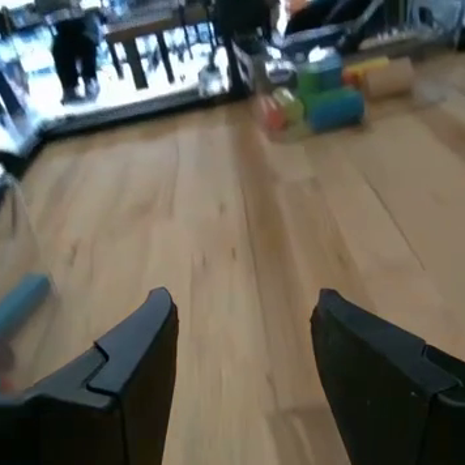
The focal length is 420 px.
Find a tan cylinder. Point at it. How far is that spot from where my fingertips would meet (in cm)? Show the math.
Where the fingertips would meet: at (243, 313), depth ≈ 11.0 cm
Tan cylinder: at (387, 80), depth ≈ 57.2 cm
Forward = object depth - fingertip depth = 57.2 - 11.0 = 46.2 cm
Right of the fingertips ≈ 23.9 cm
Down from the fingertips ≈ -23.6 cm
Straight-line distance = √(forward² + right² + down²) = √(46.2² + 23.9² + (-23.6)²) = 57.1 cm
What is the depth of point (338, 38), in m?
0.650
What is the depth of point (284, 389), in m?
0.256
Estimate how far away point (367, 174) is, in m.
0.427
